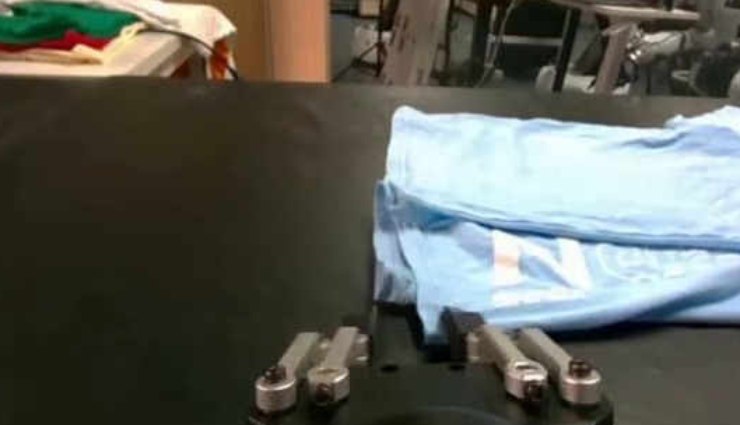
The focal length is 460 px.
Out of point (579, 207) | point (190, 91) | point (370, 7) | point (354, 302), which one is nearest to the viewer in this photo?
point (354, 302)

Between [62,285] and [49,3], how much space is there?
0.618m

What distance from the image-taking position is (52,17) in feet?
1.927

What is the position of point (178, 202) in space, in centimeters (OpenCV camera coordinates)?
(-13.3, -0.7, 32.7)

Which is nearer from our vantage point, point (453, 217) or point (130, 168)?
point (453, 217)

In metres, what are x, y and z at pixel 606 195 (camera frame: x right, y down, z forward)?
(0.186, -0.014, 0.349)

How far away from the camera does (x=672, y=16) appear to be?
4.727 ft

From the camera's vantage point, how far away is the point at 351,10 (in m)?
5.197

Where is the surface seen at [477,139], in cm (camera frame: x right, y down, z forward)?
(10.2, -6.9, 42.7)

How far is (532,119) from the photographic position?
0.478 m

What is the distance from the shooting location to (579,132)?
1.488 feet

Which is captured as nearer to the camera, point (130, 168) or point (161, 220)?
point (161, 220)

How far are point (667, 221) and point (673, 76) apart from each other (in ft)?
10.987

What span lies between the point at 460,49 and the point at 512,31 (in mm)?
1624

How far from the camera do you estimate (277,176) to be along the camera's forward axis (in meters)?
0.364

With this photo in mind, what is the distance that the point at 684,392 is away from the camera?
0.664ft

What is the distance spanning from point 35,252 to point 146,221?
0.060 meters

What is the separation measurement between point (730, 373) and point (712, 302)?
42mm

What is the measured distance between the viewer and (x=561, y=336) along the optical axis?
25.2cm

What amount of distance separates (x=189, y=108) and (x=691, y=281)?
452mm

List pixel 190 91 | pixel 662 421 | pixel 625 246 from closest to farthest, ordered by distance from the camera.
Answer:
pixel 662 421
pixel 625 246
pixel 190 91

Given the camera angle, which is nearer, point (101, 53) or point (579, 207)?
point (579, 207)

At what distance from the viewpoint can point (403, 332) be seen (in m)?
0.255
